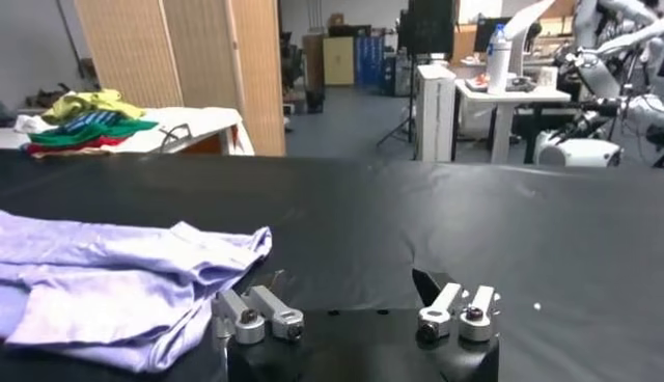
[request] Does pixel (474, 165) or pixel (163, 311) sit farther from the camera? Use a full sentence.
[reply] Of pixel (474, 165) and pixel (163, 311), the camera is farther from pixel (474, 165).
[request] distance from camera to pixel (319, 64)? Use a full sentence.
[reply] From the viewpoint of this photo, pixel (319, 64) is 685.5 centimetres away.
[request] Give me the range from the camera to pixel (632, 196). Use a full sentence.
[reply] From where the picture was taken, pixel (632, 196) is about 51.2 centimetres away.
[request] What is the distance between the camera and pixel (636, 199)? Use a full sentence.
[reply] The camera is separated from pixel (636, 199) by 50.2 centimetres.
